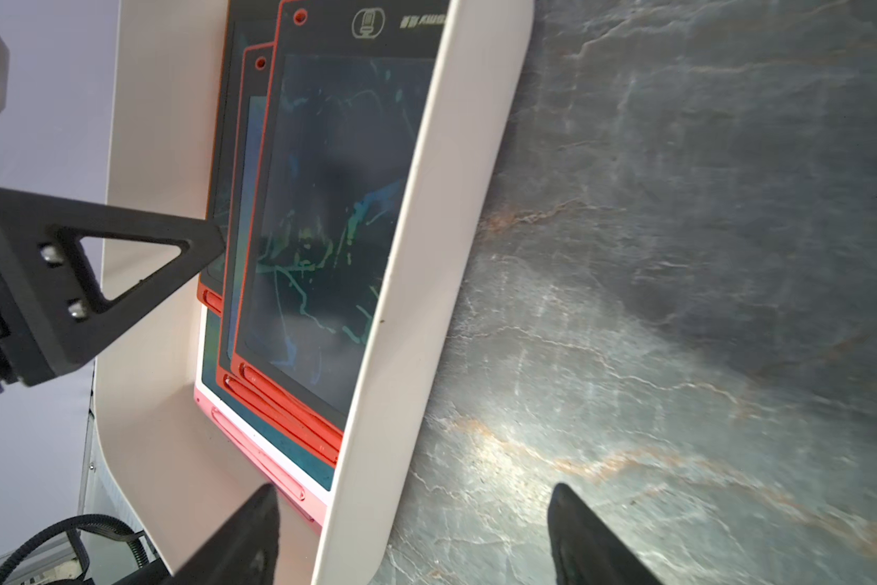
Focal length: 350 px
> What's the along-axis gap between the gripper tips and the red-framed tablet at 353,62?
~0.152 m
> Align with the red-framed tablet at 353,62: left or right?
left
